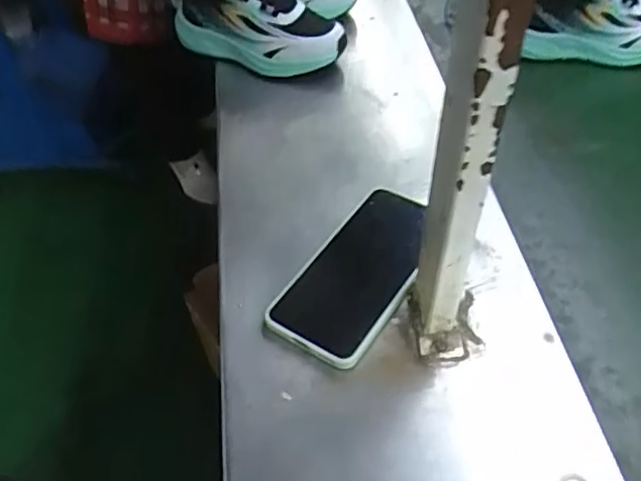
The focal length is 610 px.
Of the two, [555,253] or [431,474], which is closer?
[431,474]

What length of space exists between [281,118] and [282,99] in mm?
36

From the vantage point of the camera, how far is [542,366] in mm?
422

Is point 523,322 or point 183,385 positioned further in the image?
point 183,385

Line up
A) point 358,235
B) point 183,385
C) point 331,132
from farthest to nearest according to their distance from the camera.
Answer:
point 183,385 → point 331,132 → point 358,235

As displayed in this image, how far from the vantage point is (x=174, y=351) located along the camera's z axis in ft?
5.944

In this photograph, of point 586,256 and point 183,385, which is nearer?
point 586,256

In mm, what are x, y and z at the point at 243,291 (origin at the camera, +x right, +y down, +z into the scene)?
(-58, 38, 463)

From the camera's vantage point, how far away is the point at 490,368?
16.57 inches

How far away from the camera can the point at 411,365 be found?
0.424 m

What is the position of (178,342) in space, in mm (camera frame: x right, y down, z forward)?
(-412, 294, 1785)

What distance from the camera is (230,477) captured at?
376 mm

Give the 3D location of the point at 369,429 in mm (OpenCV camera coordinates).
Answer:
(32, 122, 397)

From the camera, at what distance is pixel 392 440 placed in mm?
392

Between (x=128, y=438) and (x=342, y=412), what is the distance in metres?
1.694

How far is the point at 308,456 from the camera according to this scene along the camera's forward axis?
38.6 cm

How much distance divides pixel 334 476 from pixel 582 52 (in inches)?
21.64

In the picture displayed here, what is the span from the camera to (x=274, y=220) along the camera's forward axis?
506mm

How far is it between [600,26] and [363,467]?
0.550 metres

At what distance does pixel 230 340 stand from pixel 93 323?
1.579 metres

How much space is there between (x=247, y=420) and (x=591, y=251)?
0.309 metres

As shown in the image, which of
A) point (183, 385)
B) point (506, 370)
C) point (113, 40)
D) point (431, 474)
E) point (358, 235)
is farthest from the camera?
point (183, 385)

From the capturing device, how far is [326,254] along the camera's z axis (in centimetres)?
48.8
